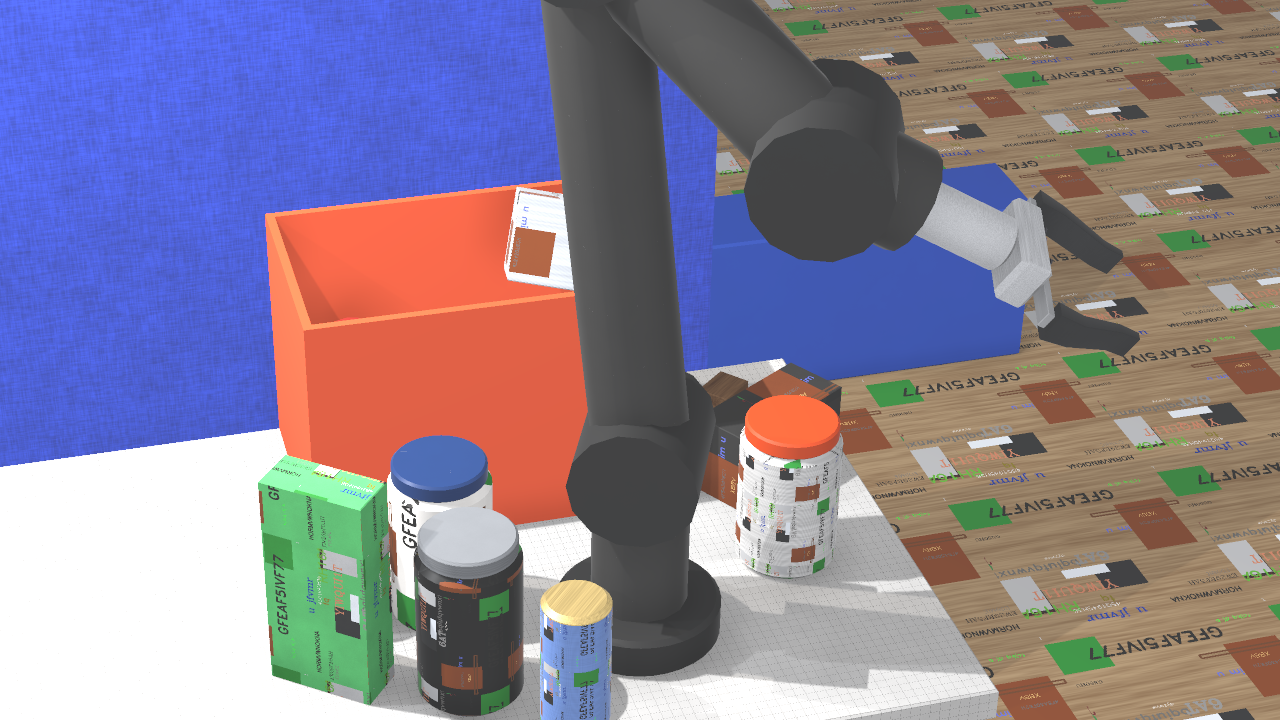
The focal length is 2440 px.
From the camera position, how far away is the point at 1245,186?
4.536 m

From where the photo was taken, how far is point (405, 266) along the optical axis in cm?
215.3

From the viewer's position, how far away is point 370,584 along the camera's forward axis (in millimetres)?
1833

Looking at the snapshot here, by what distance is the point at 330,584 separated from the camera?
6.025 ft

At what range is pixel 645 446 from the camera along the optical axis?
181.5 centimetres

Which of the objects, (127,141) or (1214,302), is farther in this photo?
(1214,302)

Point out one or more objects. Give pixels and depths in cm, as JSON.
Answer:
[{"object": "box", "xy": [538, 240], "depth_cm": 202.2}]

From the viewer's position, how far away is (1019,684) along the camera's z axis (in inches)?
129.32

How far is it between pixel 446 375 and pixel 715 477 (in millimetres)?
272

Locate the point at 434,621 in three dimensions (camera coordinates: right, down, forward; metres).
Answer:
(-0.154, 0.196, 1.830)

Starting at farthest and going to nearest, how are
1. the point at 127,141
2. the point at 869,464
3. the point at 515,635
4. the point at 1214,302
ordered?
the point at 1214,302 → the point at 869,464 → the point at 127,141 → the point at 515,635

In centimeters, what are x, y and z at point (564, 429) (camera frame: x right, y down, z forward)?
(-6.4, 5.9, 205.4)

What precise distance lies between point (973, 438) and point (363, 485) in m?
2.109

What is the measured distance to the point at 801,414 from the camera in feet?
6.563

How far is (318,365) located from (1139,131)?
3060 mm

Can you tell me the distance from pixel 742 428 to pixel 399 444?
29.7cm

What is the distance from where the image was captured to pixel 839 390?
84.68 inches

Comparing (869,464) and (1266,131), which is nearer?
(869,464)
